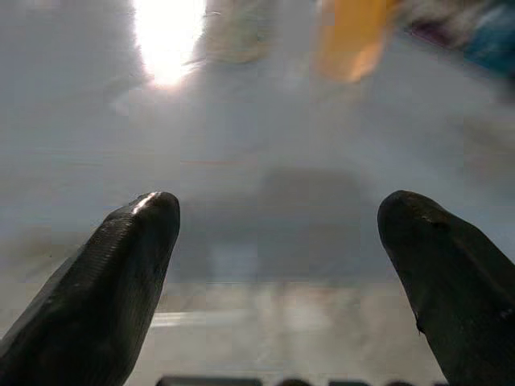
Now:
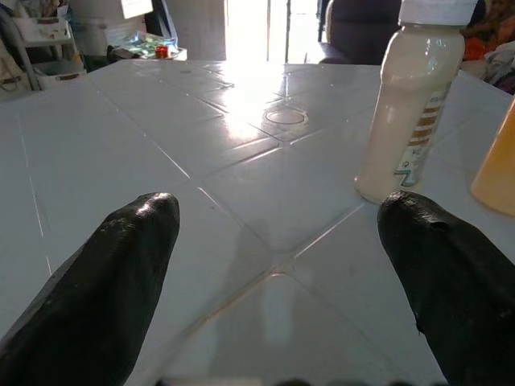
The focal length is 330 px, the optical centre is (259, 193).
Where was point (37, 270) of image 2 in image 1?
[106, 101]
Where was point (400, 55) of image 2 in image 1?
out of view
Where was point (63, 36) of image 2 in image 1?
out of view
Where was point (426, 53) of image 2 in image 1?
out of view
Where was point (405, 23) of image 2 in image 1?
out of view
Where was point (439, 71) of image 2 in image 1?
out of view
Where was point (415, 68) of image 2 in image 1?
out of view
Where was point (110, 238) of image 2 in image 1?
on the gripper
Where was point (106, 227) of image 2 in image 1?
on the gripper
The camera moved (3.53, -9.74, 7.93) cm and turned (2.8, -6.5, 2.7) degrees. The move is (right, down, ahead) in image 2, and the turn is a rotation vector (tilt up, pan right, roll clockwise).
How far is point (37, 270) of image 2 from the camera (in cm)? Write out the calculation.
Match in image 1: (106, 101)
Lens distortion: small
Corrected for the turn = (106, 101) rotated by (-2.8, 6.5, -2.7) degrees = (147, 128)
Shift in y = 128 − 270 = -142 px
Pixels from centre = 128 − 193 = -65 px
Depth = (focal length × move down − pixels from centre × move ahead) ÷ shift = (330 × (-9.74) − (-65) × 7.93) ÷ (-142) = (-3214.2 − (-515.45)) ÷ (-142) = -2698.75 ÷ (-142) = 19.0 cm
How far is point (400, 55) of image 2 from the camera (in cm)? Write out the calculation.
Match in image 1: out of view, so can't triangulate
Depth by eye ≈ 19.9 cm
